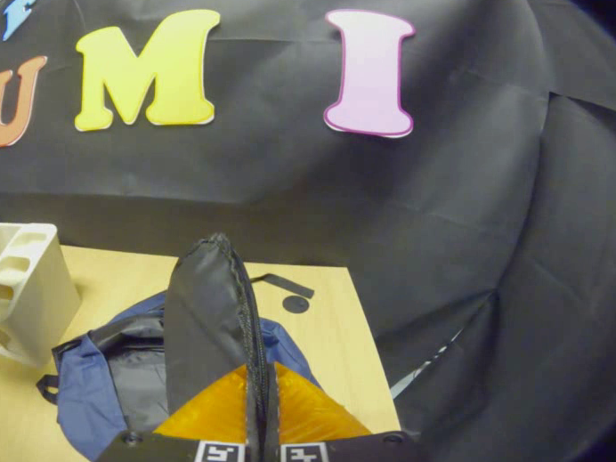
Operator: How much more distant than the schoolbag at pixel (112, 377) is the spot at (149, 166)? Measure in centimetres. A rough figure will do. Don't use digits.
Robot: Twenty-seven centimetres
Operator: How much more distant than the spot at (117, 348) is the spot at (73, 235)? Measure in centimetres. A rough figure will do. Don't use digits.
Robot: Thirty-one centimetres
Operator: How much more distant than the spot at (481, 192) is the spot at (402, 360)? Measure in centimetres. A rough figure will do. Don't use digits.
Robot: Twenty-six centimetres
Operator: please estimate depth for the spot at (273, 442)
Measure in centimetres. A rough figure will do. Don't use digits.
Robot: Six centimetres
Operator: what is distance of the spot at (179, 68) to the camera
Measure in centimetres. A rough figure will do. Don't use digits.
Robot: Forty-seven centimetres
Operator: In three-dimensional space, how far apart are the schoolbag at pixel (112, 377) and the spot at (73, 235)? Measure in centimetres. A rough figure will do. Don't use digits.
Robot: Fifty-eight centimetres
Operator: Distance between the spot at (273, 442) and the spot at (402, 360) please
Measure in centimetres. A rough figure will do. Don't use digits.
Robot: Ninety-four centimetres
